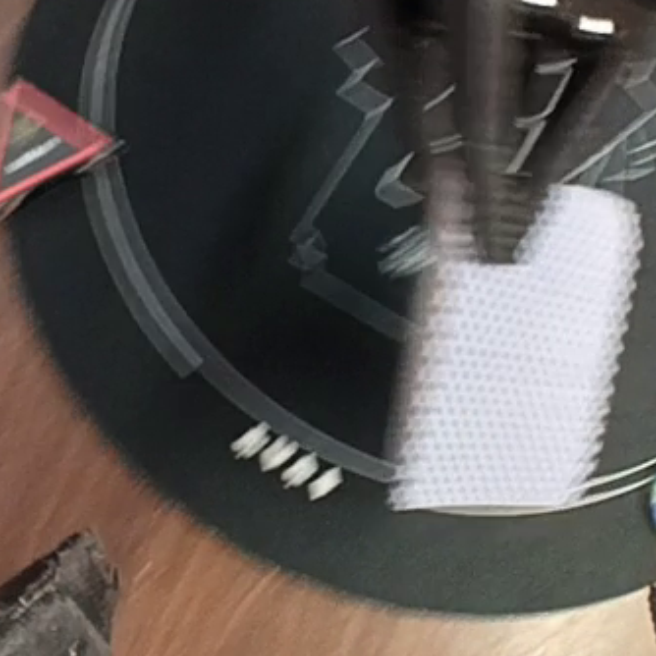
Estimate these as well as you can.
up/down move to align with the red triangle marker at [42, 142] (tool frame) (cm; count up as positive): 1.9
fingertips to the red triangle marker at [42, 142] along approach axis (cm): 18.8
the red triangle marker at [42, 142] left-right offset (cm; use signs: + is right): -14.7
